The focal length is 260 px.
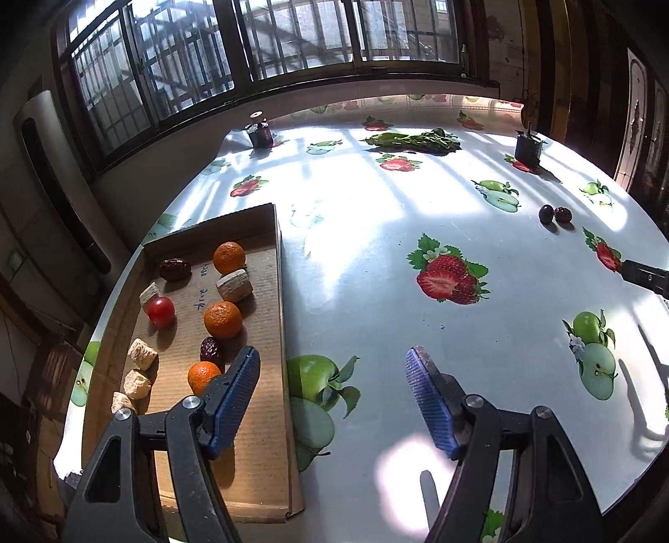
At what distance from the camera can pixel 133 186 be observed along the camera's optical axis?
4.086 feet

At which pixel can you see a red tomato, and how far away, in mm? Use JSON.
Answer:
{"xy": [161, 311], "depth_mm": 210}

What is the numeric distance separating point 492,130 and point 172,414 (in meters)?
0.790

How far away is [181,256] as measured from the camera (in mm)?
301

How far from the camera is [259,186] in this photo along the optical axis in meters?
0.410

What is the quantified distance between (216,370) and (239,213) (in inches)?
7.49

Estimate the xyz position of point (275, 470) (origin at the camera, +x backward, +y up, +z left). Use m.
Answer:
(-0.133, -0.124, 0.038)

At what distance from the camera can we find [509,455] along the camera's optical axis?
4.36 inches

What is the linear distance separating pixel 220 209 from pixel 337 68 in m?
1.188

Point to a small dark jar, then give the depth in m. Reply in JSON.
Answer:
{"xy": [260, 132], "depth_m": 0.551}

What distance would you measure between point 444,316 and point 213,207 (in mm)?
391

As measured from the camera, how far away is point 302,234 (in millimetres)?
295

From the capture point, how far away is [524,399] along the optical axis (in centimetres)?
13.3

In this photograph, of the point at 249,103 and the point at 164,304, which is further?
the point at 249,103

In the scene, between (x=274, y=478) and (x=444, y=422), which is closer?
(x=444, y=422)

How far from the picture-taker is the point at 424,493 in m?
0.110

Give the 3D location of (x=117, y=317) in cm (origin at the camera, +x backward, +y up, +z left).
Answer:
(-21.3, -4.1, 24.5)

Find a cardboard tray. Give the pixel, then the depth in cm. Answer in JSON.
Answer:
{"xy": [259, 293], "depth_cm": 24.0}

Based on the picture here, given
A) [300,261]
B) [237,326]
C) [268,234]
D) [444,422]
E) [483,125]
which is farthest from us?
[483,125]

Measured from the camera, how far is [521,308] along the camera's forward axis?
0.183m
